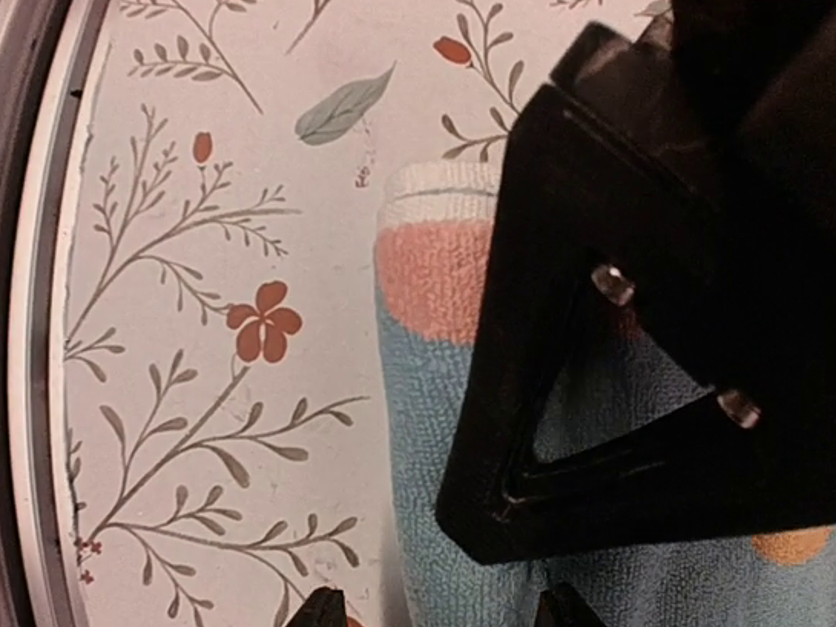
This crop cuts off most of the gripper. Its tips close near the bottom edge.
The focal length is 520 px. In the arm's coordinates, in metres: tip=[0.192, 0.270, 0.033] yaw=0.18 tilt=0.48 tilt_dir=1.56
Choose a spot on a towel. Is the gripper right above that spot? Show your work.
Towel: pixel (706, 613)
Where the gripper would land: (440, 602)
Offset right in the image ≈ 0.068 m
Offset up in the image ≈ -0.018 m
Image right, in the arm's axes = (cos(yaw), sin(yaw)) = (cos(0.18), sin(0.18)) = (0.984, 0.179)
Image up, in the arm's axes = (-sin(yaw), cos(yaw)) = (-0.179, 0.984)
Move = offset right × image right + offset up × image up = 0.068 × (0.984, 0.179) + (-0.018) × (-0.179, 0.984) = (0.070, -0.006) m
Goal = tip + move = (0.192, 0.270) + (0.070, -0.006) = (0.262, 0.264) m
Length of the move = √(0.070² + (-0.006)²) = 0.070 m
Lined up (within 0.02 m)? 0.070 ≥ 0.02, so no
